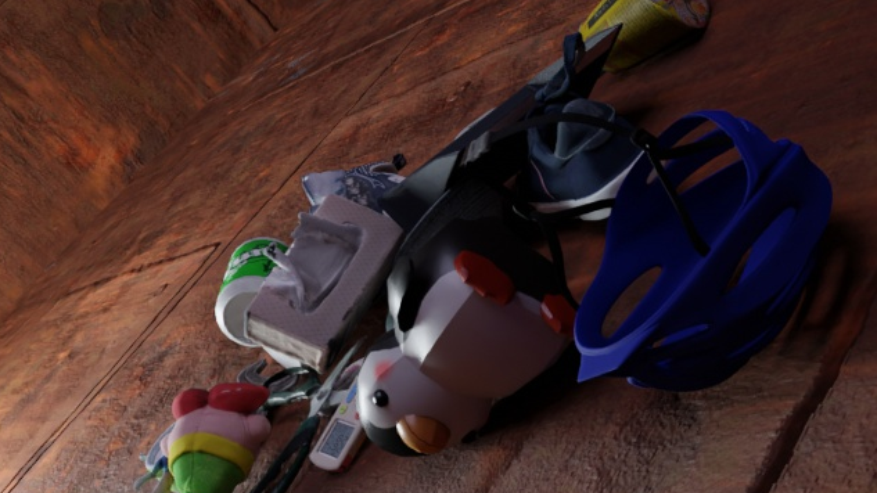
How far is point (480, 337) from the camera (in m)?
0.888
